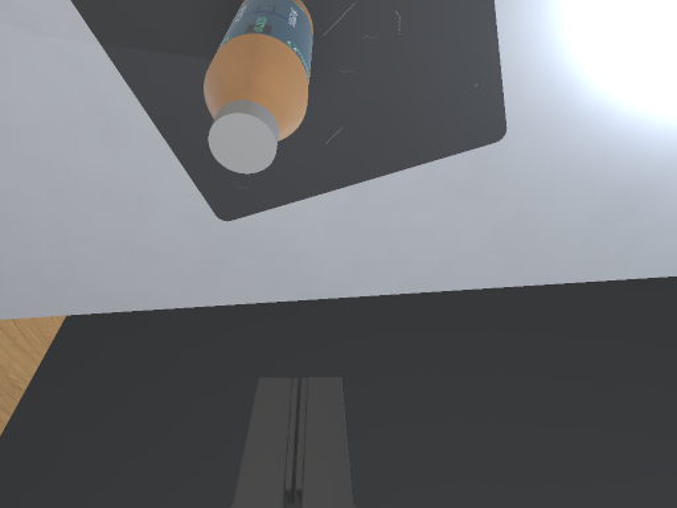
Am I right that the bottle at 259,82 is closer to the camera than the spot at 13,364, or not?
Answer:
yes
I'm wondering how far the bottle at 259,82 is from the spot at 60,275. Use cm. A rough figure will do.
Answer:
~39 cm
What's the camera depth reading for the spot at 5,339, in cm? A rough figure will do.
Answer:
~190 cm
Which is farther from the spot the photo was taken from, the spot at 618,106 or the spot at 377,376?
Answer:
the spot at 377,376
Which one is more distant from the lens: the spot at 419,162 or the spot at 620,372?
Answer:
the spot at 620,372
